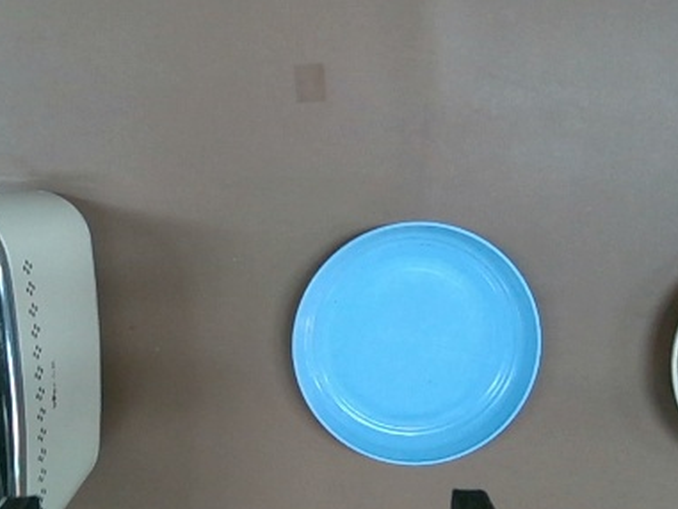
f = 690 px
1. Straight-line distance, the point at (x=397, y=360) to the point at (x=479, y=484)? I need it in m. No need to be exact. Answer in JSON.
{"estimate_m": 0.13}
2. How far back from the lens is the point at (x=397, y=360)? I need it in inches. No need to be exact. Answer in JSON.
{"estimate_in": 22}
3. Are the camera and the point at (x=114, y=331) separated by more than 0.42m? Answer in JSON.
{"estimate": true}
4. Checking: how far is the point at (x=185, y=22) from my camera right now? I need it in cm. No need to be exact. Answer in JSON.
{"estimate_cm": 54}
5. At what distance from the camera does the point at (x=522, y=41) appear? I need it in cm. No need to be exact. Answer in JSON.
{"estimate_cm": 56}
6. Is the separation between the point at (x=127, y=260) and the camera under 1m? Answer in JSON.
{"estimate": true}
